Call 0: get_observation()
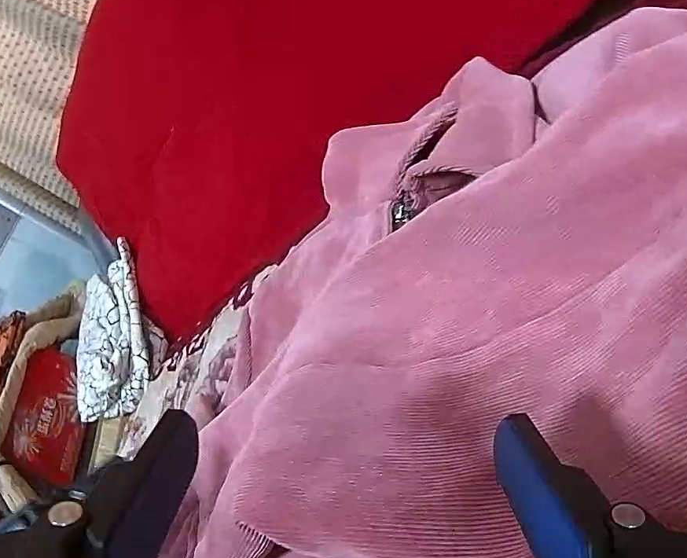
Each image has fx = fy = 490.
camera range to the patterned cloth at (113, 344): 893 millimeters.
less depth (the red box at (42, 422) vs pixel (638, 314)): Pixel (638, 314).
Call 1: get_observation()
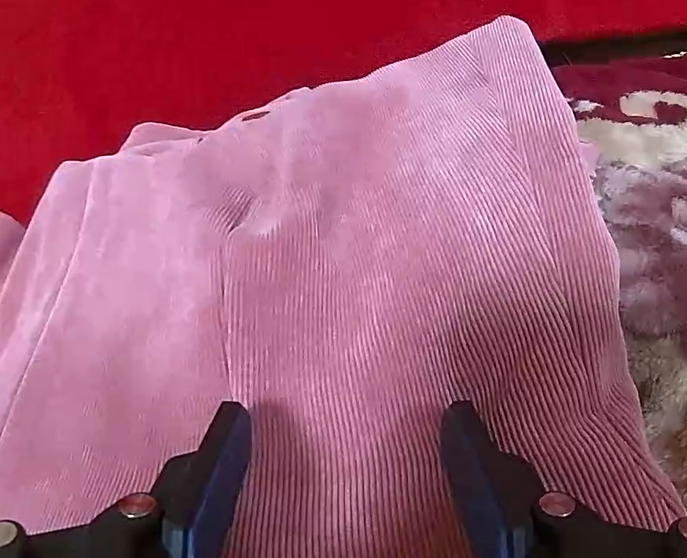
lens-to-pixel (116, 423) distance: 144 millimeters.
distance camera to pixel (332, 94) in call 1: 201 millimeters.
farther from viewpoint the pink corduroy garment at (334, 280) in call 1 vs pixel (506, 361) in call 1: The pink corduroy garment at (334, 280) in call 1.
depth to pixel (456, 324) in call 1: 124 millimeters.
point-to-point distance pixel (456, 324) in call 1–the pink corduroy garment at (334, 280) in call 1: 41 millimeters.
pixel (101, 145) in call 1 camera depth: 439 millimeters.
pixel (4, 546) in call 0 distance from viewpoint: 63 millimeters.
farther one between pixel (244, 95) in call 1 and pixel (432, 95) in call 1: Pixel (244, 95) in call 1.
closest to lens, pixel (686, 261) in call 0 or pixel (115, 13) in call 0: Pixel (686, 261) in call 0.
